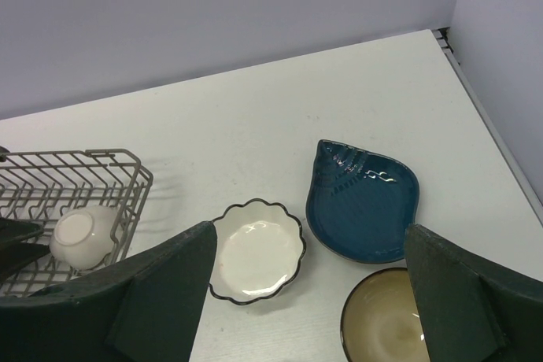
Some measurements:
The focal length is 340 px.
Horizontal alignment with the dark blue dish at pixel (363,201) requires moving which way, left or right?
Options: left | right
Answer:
right
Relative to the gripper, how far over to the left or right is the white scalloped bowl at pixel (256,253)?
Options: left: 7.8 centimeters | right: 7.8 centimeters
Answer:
left: 7.8 centimeters
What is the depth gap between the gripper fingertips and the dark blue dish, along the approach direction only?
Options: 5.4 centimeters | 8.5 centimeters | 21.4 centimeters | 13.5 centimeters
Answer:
21.4 centimeters
